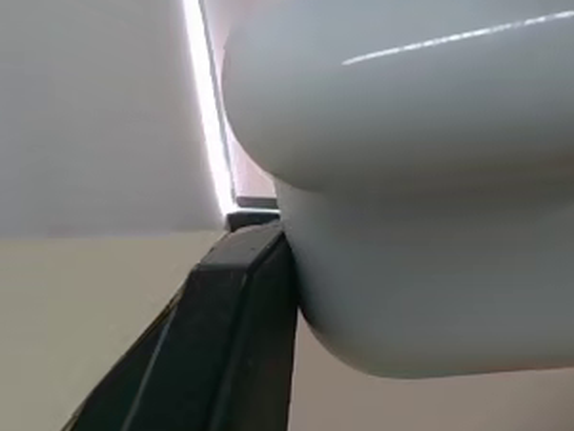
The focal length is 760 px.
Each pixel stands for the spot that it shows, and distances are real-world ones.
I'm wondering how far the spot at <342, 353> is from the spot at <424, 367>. approximately 11 mm
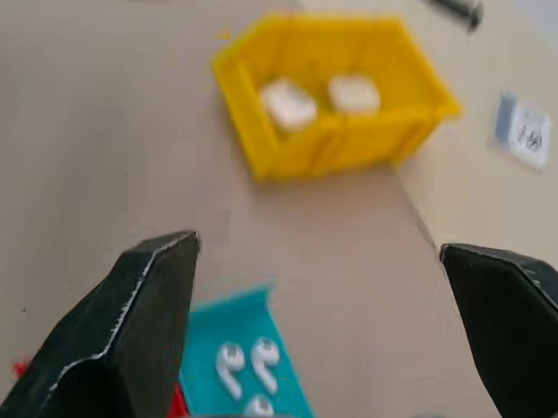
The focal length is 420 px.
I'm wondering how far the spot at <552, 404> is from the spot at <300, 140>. approximately 237 mm
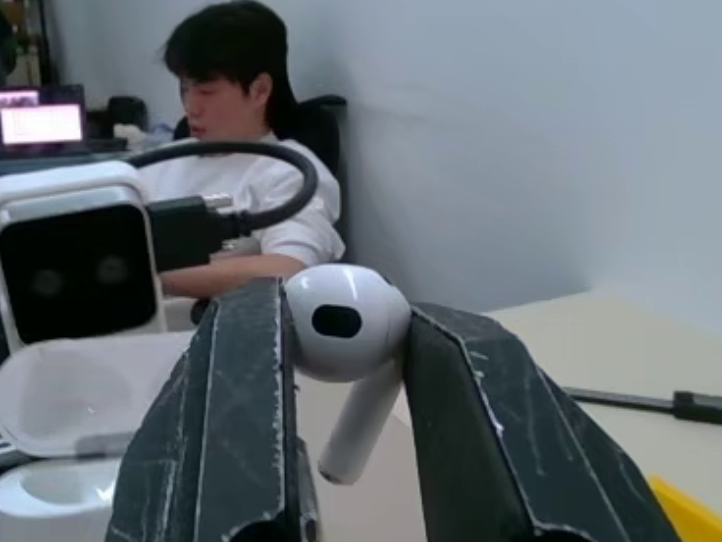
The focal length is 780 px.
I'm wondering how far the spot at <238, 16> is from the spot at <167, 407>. approximately 1312 mm
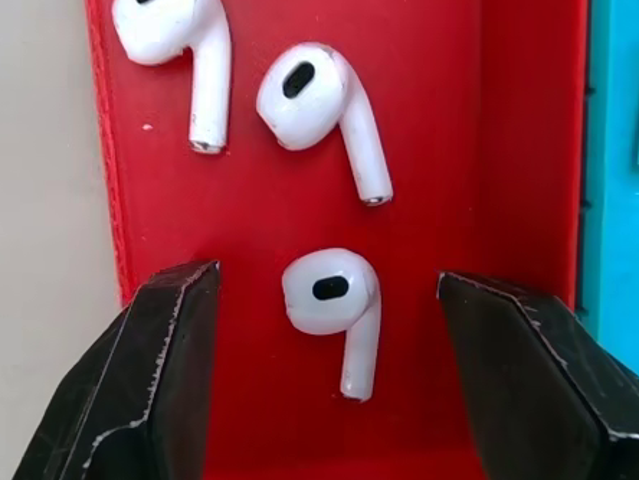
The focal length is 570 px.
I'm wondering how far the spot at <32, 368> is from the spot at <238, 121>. approximately 64 mm
